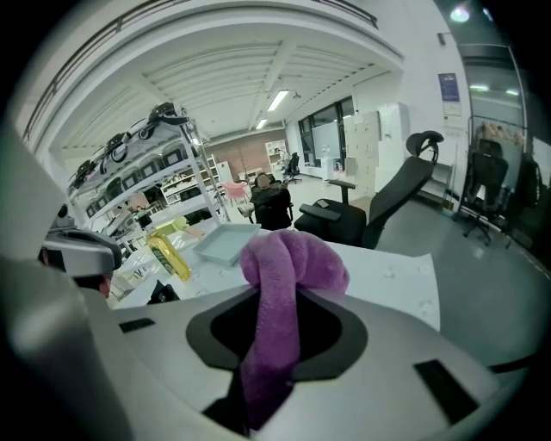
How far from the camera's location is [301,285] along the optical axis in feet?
0.310

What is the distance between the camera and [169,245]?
0.274 m

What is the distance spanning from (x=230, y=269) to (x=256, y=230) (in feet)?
0.445

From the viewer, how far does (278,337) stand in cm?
6.9

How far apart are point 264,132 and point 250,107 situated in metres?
2.011

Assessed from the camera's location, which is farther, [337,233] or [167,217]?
[167,217]

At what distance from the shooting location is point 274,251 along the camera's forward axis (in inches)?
3.86

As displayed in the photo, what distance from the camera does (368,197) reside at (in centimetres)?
241.6

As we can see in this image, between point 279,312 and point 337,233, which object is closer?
point 279,312

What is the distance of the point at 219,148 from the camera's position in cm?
475.5

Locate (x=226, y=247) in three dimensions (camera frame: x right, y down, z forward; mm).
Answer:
(-170, 84, 401)

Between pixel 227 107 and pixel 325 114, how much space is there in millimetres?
3123

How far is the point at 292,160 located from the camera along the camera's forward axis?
454.5cm

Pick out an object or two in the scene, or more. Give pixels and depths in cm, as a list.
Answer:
- cloth [287,276]: 8.6 cm

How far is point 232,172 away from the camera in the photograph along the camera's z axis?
5251 millimetres

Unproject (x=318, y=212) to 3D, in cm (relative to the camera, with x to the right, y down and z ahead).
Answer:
(22.0, -5.3, 70.2)

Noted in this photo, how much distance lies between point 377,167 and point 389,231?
1.459 meters

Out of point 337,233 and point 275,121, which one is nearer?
point 337,233
